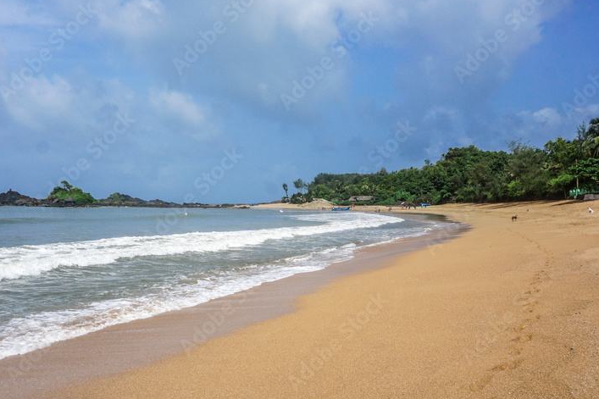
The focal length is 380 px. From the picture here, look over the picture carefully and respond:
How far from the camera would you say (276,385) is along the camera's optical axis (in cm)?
371

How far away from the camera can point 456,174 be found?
79.1 metres

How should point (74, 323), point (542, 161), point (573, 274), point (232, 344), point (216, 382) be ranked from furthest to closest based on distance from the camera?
1. point (542, 161)
2. point (573, 274)
3. point (74, 323)
4. point (232, 344)
5. point (216, 382)

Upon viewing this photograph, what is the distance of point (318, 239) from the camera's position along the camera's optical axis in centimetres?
2123

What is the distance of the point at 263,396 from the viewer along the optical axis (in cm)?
352

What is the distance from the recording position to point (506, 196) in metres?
57.1

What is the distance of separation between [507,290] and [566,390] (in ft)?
13.1

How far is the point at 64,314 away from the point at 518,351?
6.94 m

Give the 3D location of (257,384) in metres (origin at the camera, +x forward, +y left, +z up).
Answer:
(3.77, 0.43, -1.86)

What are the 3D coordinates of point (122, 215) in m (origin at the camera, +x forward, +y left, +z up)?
(52.79, 25.92, -2.41)

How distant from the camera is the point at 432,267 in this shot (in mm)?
10394

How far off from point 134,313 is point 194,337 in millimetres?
1949

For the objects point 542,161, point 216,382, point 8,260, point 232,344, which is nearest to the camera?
point 216,382

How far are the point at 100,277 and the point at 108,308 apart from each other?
3456 mm

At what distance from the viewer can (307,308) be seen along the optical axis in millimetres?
6802

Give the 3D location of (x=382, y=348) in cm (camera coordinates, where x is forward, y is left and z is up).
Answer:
(450, -95, -175)

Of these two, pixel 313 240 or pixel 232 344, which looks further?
pixel 313 240

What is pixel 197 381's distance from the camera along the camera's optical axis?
386 centimetres

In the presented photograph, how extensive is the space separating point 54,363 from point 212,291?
4.16m

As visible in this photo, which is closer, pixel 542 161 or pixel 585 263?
pixel 585 263

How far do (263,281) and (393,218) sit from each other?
38745 millimetres

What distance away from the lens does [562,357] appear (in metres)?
3.77

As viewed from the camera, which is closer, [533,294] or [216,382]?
[216,382]
